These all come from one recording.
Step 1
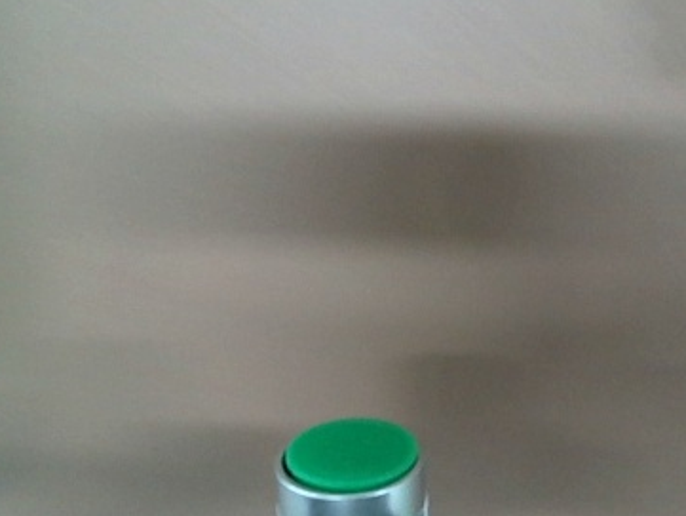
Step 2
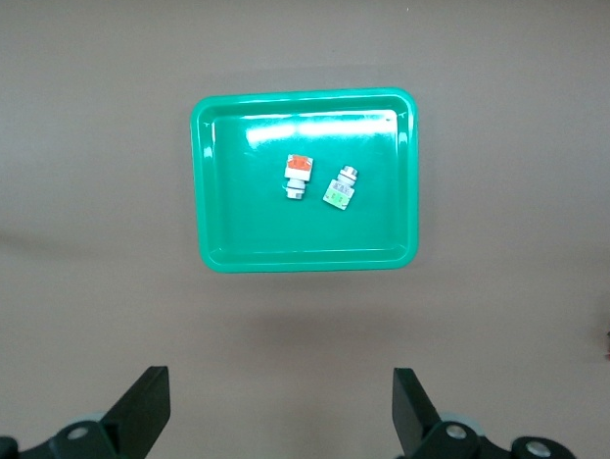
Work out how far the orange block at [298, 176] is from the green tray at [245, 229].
4.9 inches
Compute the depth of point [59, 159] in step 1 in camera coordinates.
7.8 inches
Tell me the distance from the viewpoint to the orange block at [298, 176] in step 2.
21.8 inches
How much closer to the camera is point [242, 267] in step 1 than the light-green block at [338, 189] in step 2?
13.9 inches
